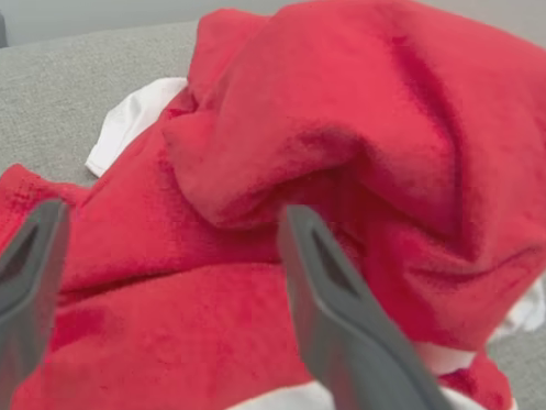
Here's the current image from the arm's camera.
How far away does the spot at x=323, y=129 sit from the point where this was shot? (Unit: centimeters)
14.6 cm.
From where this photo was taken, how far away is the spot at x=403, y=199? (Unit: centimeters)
15.5 cm.
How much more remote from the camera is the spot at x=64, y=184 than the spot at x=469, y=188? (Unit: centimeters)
8.9 cm.
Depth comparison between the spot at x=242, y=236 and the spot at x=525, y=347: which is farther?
The spot at x=525, y=347.
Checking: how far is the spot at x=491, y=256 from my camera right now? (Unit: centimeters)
15.3 cm.
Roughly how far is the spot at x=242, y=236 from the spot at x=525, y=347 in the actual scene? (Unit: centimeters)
14.0 cm.
